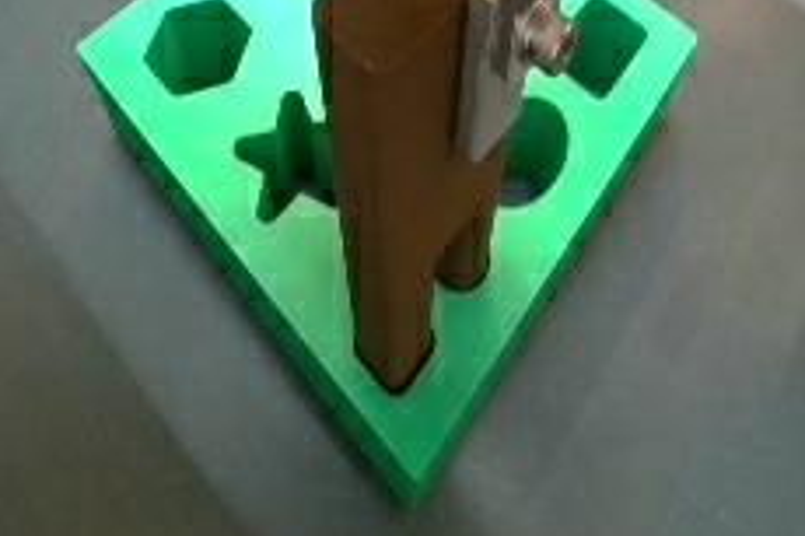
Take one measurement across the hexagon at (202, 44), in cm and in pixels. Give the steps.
Physical size ≈ 5.3 cm
Opposite edges: (144, 59), (250, 33)
Size in pixels = √((250 − 144)² + (59 − 33)²) = 109 px
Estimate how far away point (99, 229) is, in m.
0.28
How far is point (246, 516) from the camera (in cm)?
22.8
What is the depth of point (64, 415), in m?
0.21
